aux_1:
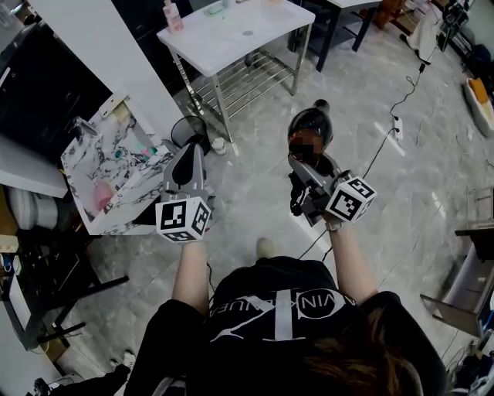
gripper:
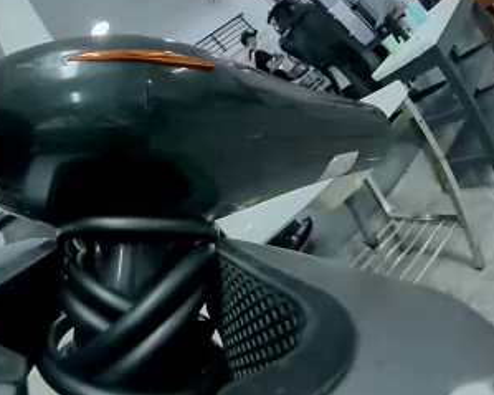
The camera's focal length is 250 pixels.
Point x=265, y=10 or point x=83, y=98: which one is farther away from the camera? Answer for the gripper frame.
Point x=265, y=10

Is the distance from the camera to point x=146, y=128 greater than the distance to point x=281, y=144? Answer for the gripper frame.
No

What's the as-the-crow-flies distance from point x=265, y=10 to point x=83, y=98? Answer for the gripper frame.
7243 mm

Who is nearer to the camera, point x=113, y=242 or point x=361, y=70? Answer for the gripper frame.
Point x=113, y=242

